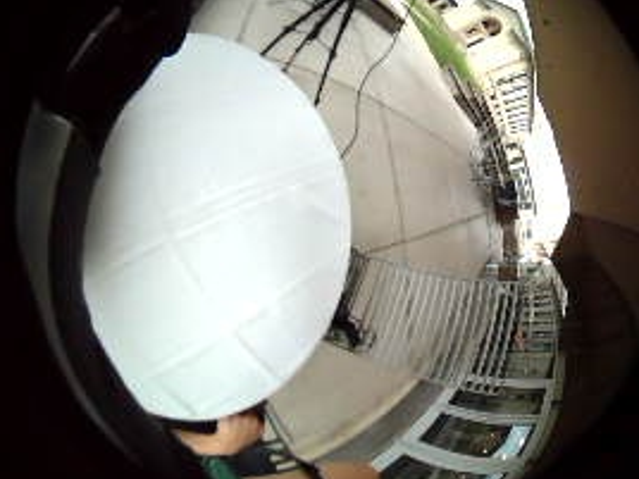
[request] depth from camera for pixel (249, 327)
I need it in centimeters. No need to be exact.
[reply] ~28 cm
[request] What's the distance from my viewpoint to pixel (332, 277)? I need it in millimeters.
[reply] ~355 mm
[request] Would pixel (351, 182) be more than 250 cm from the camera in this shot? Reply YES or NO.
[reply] NO
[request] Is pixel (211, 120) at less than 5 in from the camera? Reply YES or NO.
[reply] NO
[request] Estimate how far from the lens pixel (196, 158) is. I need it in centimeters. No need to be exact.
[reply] ~25 cm
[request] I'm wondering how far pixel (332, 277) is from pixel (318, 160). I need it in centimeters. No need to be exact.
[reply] ~24 cm
